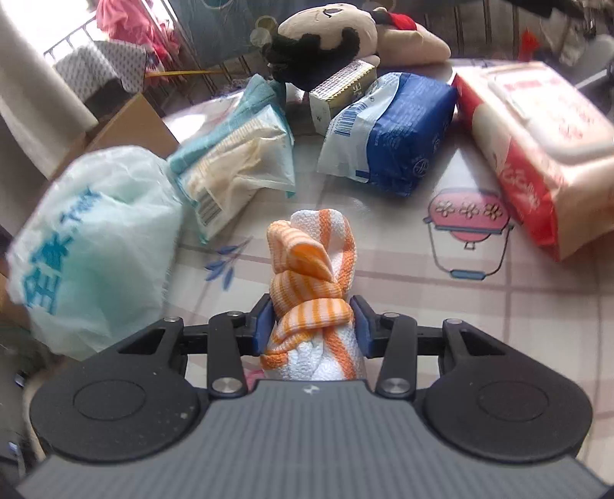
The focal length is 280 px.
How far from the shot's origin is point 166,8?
109.4 centimetres

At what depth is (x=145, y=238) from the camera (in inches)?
7.26

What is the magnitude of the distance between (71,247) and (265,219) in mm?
154

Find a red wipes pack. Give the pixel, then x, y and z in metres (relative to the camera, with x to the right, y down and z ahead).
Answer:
(537, 153), at (0.143, -0.051, 0.133)

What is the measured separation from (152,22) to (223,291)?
6.330 feet

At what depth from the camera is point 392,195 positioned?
0.691ft

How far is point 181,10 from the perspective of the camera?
1.076 meters

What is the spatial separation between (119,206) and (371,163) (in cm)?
19.3

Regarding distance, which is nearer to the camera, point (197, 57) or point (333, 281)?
point (333, 281)

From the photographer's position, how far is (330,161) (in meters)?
0.222

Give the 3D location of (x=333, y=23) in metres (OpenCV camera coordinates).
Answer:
(0.023, -0.207, 0.226)

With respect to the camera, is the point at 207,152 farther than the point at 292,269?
Yes

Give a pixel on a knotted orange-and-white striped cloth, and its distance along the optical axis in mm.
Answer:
(311, 276), 117 mm

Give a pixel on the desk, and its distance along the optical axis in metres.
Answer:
[499, 326], 0.131 metres

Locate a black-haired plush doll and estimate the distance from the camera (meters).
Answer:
[334,34], 0.228 meters

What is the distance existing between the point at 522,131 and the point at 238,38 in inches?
60.06

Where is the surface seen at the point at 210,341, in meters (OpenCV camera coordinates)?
(-0.029, 0.031, 0.076)

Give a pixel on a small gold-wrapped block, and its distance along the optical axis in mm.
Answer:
(340, 91), 226 mm

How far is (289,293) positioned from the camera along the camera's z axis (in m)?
0.116

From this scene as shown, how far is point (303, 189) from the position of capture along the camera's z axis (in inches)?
9.56

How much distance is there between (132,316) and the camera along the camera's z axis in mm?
161

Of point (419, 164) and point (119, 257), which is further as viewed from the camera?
point (419, 164)

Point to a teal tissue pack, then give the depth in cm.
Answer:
(238,153), 23.4 cm
